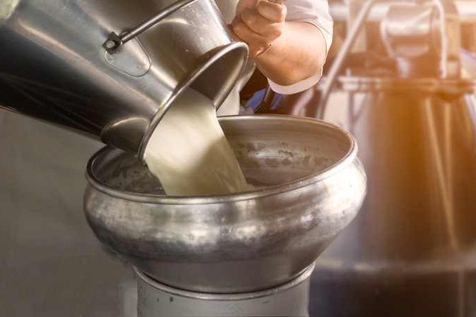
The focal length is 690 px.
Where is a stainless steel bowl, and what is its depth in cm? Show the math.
Position in the image: (233, 222)
Endpoints: (97, 235), (364, 180)
Span in pixels = sqrt((364 - 97)**2 + (235 - 180)**2) = 273 px
Actual span ~ 32.0 cm
Distance = focal length * actual span / span in pixels = 690 * 32.0 / 273 = 80.9 cm
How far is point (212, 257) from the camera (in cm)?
78.1
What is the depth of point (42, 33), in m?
0.782
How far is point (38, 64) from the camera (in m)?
0.800
